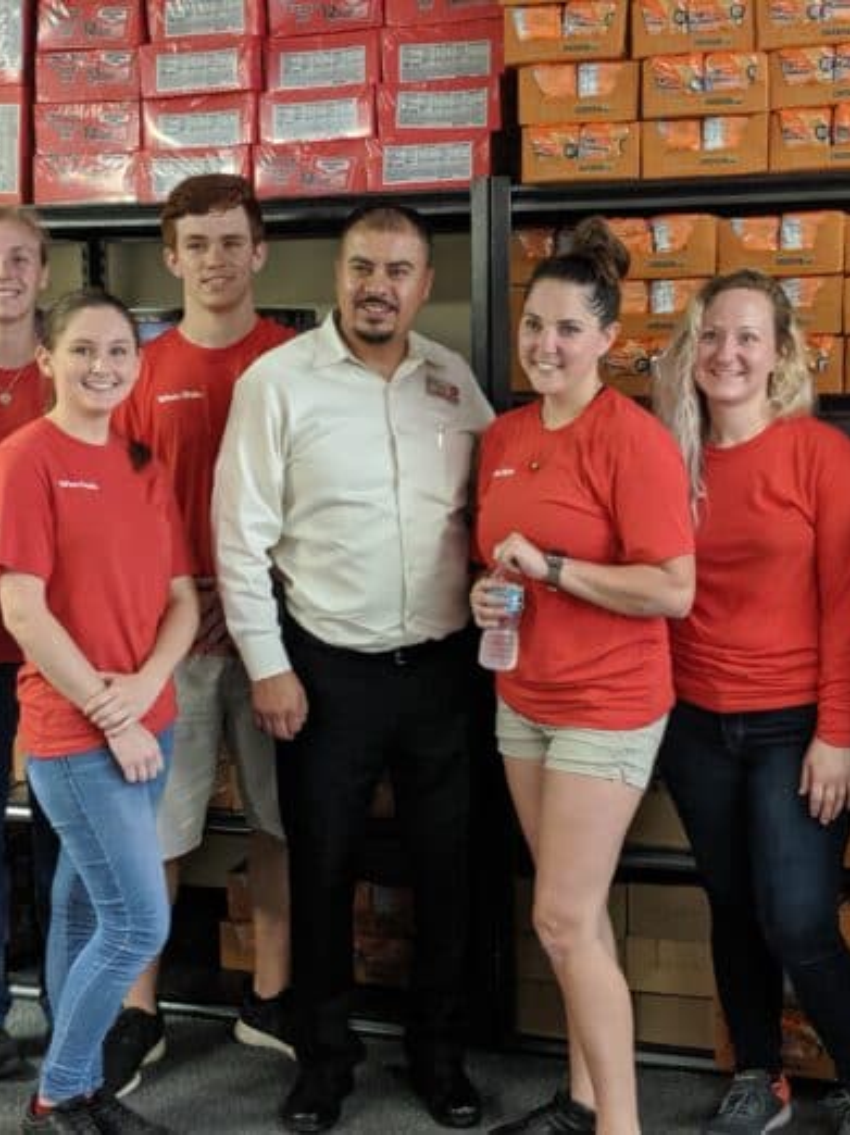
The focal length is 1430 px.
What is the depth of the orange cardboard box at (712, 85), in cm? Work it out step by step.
Endpoints: (640, 89), (768, 80)
Actual size ≈ 26.5 cm
Size in pixels = √((768 - 640)² + (89 - 80)²) = 128 px
Distance from the camera = focal length × actual size / size in pixels = 1430 × 26.5 / 128 = 296.1 cm
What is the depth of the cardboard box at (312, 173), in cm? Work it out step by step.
Endpoints: (253, 171), (372, 166)
Actual size ≈ 26.8 cm
Size in pixels = √((372 - 253)² + (171 - 166)²) = 119 px
Distance from the camera = focal length × actual size / size in pixels = 1430 × 26.8 / 119 = 322.1 cm
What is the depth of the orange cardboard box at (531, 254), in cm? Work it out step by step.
Endpoints: (524, 227), (524, 284)
Actual size ≈ 12.2 cm
Size in pixels = 284 - 227 = 57 px
Distance from the camera = focal length × actual size / size in pixels = 1430 × 12.2 / 57 = 306.1 cm
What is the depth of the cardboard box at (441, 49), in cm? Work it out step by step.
Endpoints: (381, 57), (502, 50)
Actual size ≈ 26.8 cm
Size in pixels = √((502 - 381)² + (57 - 50)²) = 121 px
Distance from the camera = focal length × actual size / size in pixels = 1430 × 26.8 / 121 = 316.7 cm
